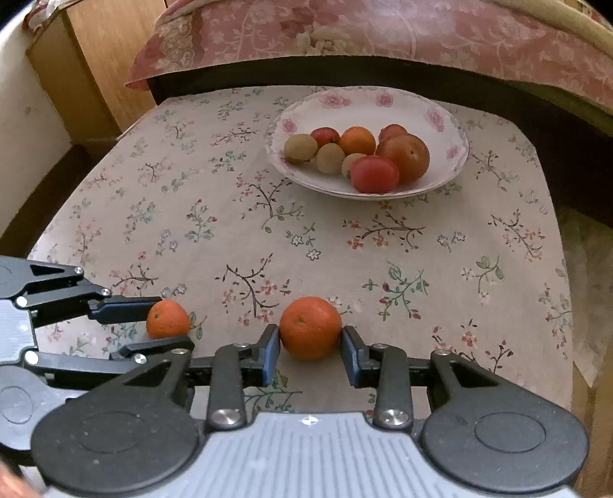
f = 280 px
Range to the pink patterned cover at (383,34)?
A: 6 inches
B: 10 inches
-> B
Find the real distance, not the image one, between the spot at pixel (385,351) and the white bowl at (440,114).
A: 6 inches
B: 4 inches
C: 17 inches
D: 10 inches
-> D
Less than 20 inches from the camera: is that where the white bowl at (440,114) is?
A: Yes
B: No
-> A
